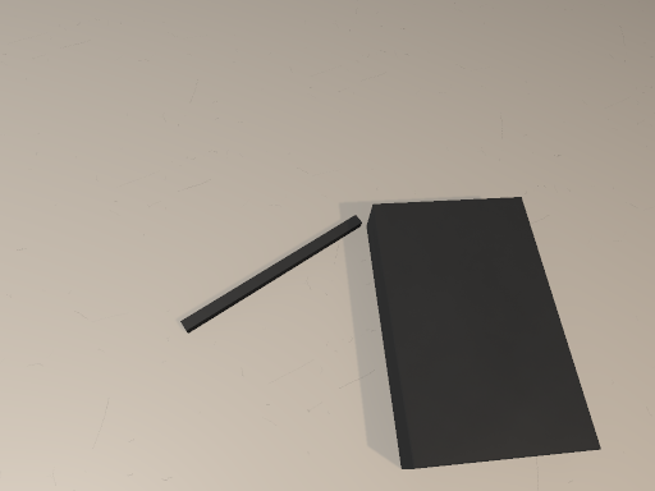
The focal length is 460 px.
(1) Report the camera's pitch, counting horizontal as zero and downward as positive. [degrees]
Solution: 64
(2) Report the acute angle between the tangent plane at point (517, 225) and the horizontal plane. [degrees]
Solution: 0
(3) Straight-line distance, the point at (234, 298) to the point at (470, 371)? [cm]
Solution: 16.9
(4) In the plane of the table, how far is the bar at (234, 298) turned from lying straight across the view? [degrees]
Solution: 36
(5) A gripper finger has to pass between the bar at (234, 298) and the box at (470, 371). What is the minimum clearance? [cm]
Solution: 0.4
